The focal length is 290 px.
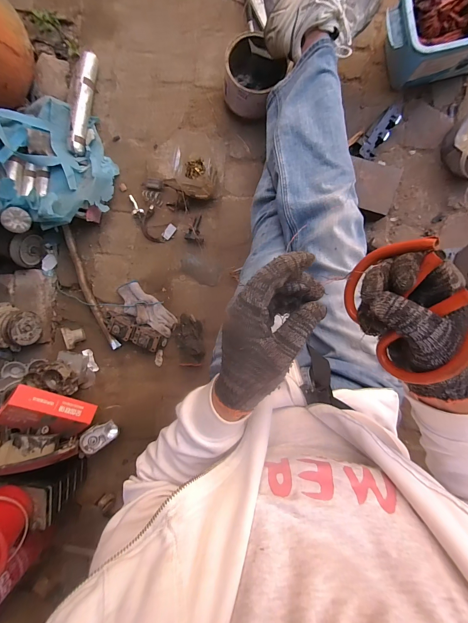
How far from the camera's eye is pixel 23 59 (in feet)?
2.43

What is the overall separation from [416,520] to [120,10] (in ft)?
3.98

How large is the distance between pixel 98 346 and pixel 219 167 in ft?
2.17

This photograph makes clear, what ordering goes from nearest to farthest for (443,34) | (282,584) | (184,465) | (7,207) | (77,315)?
(282,584), (184,465), (443,34), (7,207), (77,315)

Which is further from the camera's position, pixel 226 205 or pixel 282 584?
pixel 226 205

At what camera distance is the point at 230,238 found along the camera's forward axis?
0.84 metres

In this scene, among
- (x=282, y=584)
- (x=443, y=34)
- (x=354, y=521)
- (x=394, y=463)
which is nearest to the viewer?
(x=282, y=584)

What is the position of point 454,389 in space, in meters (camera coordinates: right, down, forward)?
(0.183, 0.064, 0.237)

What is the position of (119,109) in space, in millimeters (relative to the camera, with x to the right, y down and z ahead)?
(-329, -582, 822)

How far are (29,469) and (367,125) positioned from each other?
1254 millimetres

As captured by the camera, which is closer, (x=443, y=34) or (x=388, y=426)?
(x=388, y=426)

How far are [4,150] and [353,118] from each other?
36.18 inches

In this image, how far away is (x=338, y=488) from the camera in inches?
9.95

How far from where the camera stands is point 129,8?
30.37 inches

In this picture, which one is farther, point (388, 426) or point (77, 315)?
point (77, 315)

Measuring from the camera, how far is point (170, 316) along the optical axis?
875 millimetres

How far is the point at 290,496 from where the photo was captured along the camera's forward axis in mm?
241

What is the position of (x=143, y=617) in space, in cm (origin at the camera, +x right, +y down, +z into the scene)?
(-5.5, 18.7, 17.5)

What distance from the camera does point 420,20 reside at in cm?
60.8

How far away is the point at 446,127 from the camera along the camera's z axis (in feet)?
2.40

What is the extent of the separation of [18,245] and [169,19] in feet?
2.45

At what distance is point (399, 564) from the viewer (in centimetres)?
20.1

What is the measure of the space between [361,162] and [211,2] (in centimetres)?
58.0
